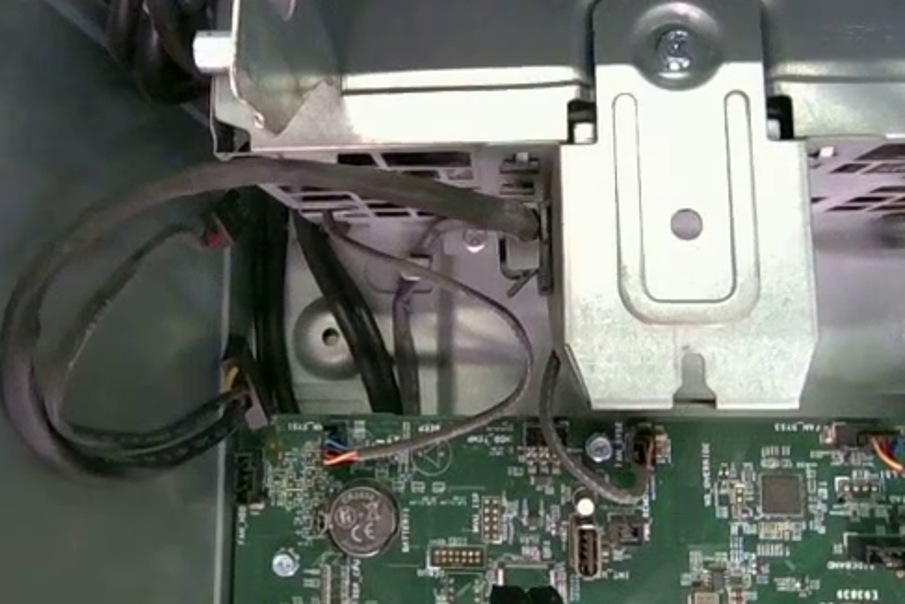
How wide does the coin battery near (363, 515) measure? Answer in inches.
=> roughly 0.9 inches
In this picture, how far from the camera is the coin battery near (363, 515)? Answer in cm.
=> roughly 21.4 centimeters
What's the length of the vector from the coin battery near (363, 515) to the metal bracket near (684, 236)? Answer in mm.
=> roughly 127 millimeters
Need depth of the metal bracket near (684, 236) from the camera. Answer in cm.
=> roughly 14.0 centimeters
